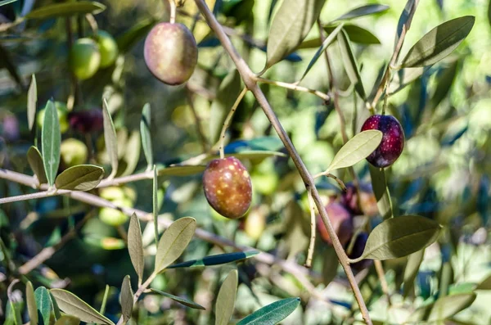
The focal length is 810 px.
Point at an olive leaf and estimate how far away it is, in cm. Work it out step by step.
Location: (399, 237)
Endpoints: (350, 259), (439, 224)
Apparent size = √((439 − 350)² + (259 − 224)²) = 96 px
Actual size ≈ 3.3 cm
Depth = focal length × actual size / apparent size = 810 × 3.3 / 96 = 27.8 cm
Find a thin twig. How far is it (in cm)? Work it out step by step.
Location: (295, 88)
Endpoints: (255, 78), (330, 97)
Apparent size = √((330 − 255)² + (97 − 78)²) = 77 px
Actual size ≈ 2.6 cm
Depth = focal length × actual size / apparent size = 810 × 2.6 / 77 = 27.4 cm
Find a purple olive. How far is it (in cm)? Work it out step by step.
Location: (227, 187)
Endpoints: (218, 159), (236, 218)
Apparent size = √((236 − 218)² + (218 − 159)²) = 62 px
Actual size ≈ 2.3 cm
Depth = focal length × actual size / apparent size = 810 × 2.3 / 62 = 30.0 cm
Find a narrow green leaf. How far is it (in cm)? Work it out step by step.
Location: (217, 259)
Endpoints: (167, 268), (259, 252)
Apparent size = √((259 − 167)² + (268 − 252)²) = 93 px
Actual size ≈ 3.4 cm
Depth = focal length × actual size / apparent size = 810 × 3.4 / 93 = 29.6 cm
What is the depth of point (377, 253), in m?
0.288
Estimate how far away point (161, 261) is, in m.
0.287
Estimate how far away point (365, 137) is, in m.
0.278
